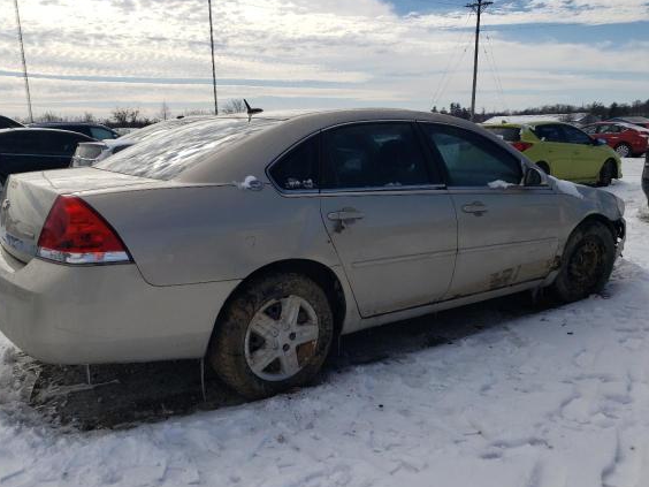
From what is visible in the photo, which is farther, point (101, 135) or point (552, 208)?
point (101, 135)

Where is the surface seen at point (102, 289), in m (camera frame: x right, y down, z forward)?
(-0.96, 0.20, 2.47)

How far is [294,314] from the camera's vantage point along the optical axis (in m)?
3.00

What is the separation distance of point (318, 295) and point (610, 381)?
1.70 meters

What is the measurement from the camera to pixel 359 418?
282 cm

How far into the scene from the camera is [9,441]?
2.58 m

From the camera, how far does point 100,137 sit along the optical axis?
15.8 metres

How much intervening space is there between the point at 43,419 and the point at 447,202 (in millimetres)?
2545

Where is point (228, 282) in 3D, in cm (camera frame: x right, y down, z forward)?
(-46, 19, 273)

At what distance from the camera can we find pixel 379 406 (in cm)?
293

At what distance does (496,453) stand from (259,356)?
1.23 meters

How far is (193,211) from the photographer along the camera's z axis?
2.66m

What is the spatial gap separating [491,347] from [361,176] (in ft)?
4.66

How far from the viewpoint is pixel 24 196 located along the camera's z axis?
2.88 m

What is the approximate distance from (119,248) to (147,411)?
36.8 inches

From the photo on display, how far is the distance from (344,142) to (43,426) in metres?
2.14

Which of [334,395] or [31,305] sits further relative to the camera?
[334,395]

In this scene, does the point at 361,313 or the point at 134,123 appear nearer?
the point at 361,313

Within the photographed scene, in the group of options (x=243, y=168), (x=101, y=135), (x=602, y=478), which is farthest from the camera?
(x=101, y=135)

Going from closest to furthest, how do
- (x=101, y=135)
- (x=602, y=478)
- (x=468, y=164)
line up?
(x=602, y=478) → (x=468, y=164) → (x=101, y=135)

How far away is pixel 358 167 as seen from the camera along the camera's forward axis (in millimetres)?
3291

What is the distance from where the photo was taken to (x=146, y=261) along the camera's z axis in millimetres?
2523

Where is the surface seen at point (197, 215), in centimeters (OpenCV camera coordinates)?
(-59, -13, 265)
